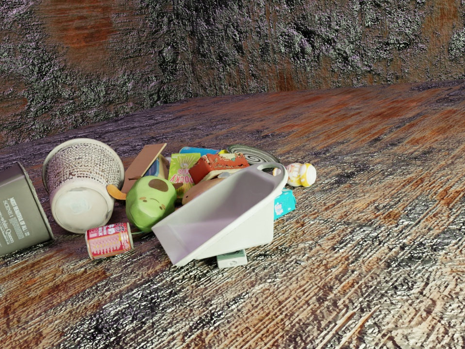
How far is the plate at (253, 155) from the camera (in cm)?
142.7
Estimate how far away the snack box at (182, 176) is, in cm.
124.1
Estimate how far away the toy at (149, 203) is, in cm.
110.5
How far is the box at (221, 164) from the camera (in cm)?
121.7
